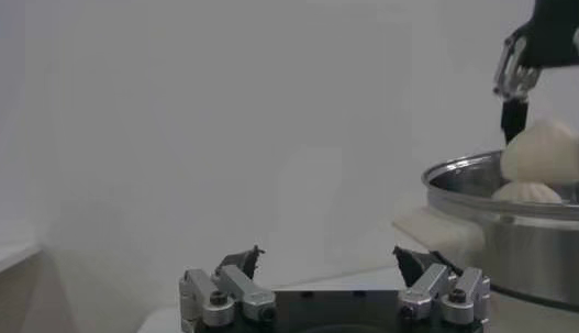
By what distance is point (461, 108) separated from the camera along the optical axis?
0.652m

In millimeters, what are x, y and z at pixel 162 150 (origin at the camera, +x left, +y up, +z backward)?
(222, 29, -644)

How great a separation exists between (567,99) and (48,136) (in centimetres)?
95.0

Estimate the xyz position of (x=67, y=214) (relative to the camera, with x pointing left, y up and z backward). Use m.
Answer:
(0.394, -0.086, -0.658)

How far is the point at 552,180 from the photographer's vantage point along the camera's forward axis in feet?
0.949

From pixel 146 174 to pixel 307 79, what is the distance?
1.074ft

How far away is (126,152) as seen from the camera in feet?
2.109

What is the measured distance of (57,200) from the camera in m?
0.653

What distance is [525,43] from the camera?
0.982ft

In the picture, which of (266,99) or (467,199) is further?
(266,99)

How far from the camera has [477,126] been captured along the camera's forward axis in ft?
2.161

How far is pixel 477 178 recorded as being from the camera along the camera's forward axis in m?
0.421

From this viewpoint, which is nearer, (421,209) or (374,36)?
(421,209)

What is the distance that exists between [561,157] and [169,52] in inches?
22.49

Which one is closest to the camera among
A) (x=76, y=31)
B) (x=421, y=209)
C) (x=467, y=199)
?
(x=467, y=199)

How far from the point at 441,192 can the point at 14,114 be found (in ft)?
2.246

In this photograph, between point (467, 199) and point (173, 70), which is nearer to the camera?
point (467, 199)

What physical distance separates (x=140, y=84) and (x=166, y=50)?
0.240 feet

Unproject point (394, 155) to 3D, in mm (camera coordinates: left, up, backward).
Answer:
(-195, 20, -659)

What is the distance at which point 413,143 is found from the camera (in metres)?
0.657

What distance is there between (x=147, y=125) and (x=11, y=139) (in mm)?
229

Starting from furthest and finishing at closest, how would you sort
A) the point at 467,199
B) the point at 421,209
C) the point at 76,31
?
1. the point at 76,31
2. the point at 421,209
3. the point at 467,199

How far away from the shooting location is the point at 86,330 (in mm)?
693
